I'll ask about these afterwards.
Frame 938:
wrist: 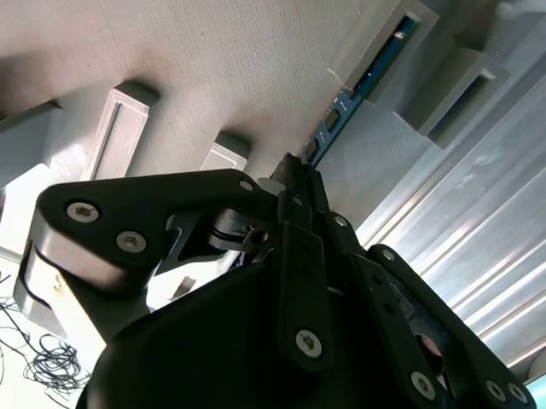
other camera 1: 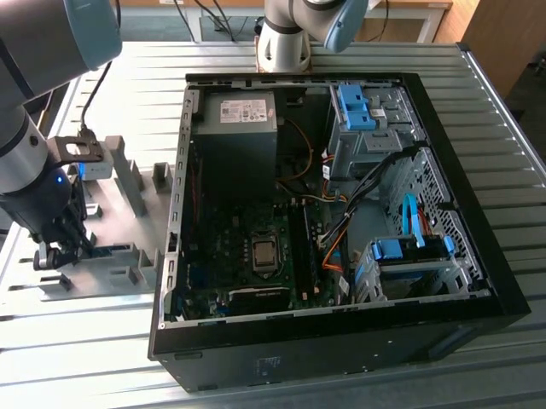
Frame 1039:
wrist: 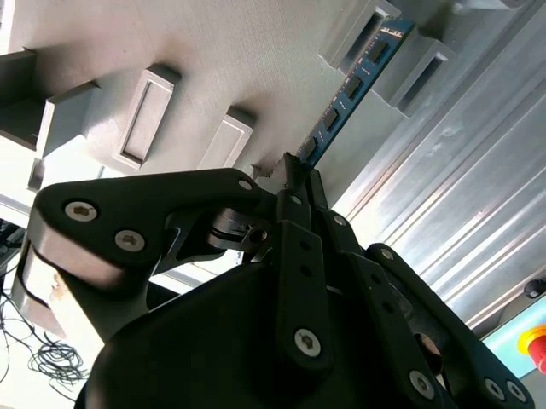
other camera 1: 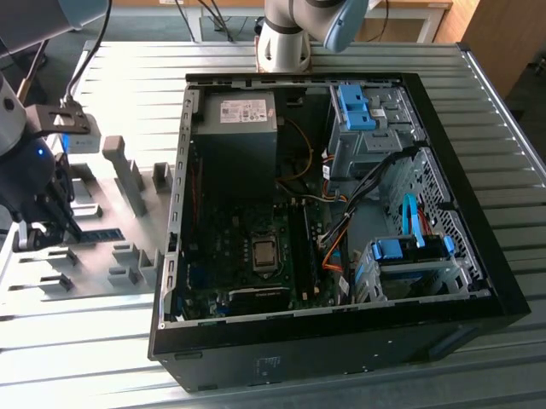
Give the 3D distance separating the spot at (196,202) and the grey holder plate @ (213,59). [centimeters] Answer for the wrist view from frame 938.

7.5 cm

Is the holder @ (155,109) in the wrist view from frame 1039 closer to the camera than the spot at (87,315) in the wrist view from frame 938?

No

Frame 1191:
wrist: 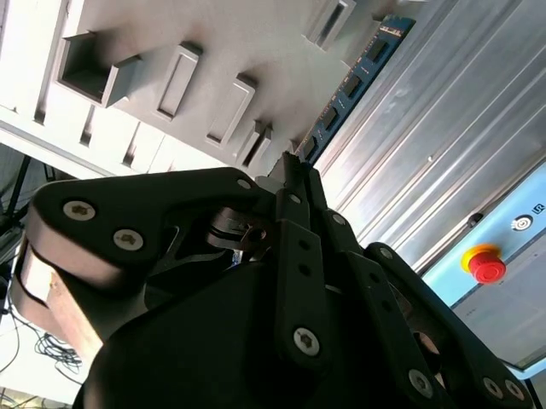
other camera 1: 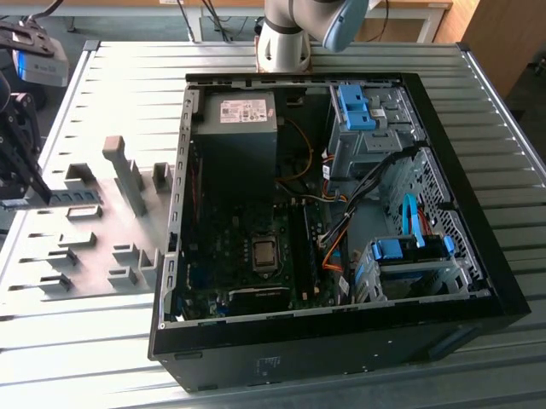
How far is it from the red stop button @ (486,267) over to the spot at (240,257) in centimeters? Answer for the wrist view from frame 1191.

28.3 cm

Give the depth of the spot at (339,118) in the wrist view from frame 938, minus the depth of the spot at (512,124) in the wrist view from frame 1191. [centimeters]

-14.9 cm

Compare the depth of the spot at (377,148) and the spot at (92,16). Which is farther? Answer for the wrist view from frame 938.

The spot at (377,148)

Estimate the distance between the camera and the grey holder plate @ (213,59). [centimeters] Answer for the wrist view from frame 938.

14.3 cm

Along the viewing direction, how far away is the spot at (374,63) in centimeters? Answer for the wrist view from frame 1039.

13.9 cm

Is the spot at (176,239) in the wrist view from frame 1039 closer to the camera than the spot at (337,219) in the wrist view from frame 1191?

Yes

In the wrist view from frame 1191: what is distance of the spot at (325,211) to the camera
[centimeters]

13.1 cm

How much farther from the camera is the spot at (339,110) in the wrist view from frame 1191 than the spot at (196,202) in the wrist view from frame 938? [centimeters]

6.8 cm

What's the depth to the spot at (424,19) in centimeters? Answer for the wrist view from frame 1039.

17.1 cm

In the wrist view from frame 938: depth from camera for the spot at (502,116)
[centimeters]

15.8 cm

